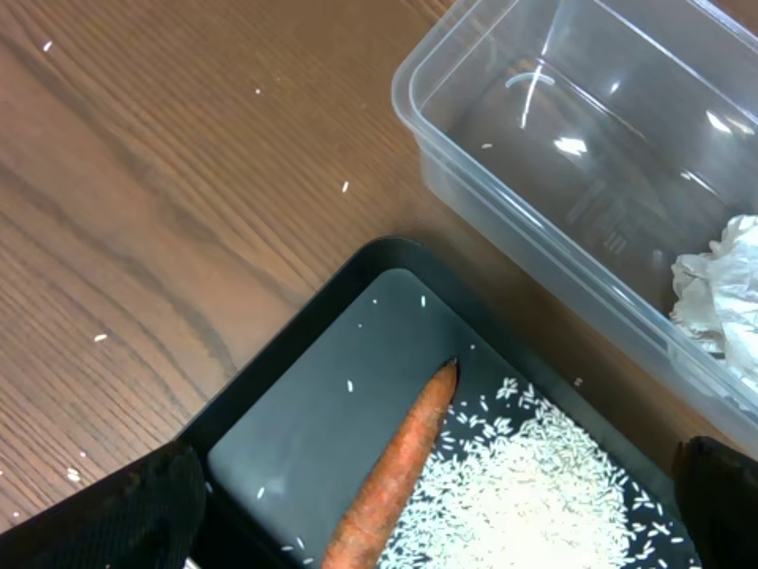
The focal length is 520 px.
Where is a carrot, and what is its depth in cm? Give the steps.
Pixel: (370, 520)
Opposite edges: (381, 458), (417, 476)
Apparent size = √((417 - 381)² + (476 - 458)²) = 40 px
Real size ≈ 2.2 cm
Distance = focal length · real size / apparent size = 520 · 2.2 / 40 = 28.6 cm
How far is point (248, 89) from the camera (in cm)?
31.9
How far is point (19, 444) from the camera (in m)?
0.286
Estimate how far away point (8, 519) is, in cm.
28.1
